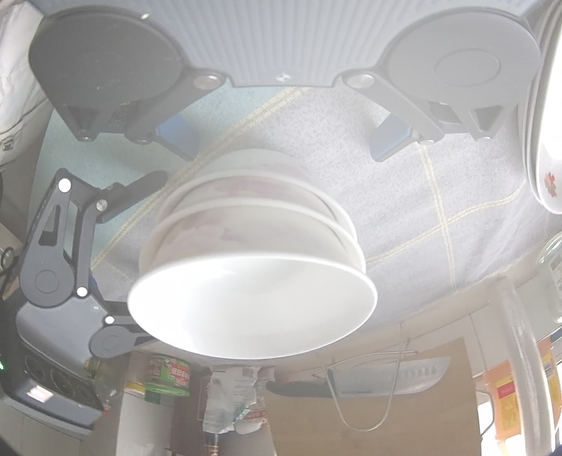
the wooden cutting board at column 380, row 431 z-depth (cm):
27
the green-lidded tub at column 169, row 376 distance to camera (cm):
43
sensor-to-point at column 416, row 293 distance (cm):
27
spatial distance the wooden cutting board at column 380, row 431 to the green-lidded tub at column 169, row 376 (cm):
41
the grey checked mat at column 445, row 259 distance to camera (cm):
23
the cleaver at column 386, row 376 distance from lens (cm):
30
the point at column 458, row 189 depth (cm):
17
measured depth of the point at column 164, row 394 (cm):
49
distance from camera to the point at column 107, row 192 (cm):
13
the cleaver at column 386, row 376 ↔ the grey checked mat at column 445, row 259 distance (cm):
20
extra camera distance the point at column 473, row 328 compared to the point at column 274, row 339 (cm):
16
